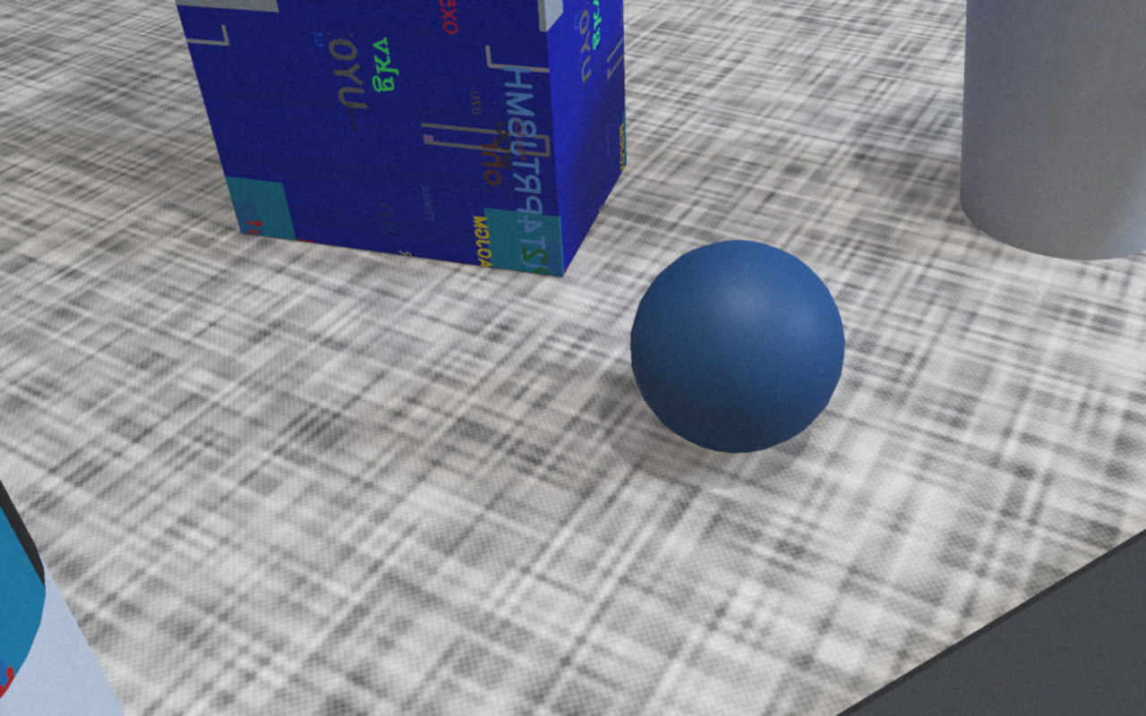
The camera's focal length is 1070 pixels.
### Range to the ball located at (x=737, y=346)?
Around 195 mm

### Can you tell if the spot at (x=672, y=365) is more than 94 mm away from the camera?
Yes

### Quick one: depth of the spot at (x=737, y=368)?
Around 195 mm

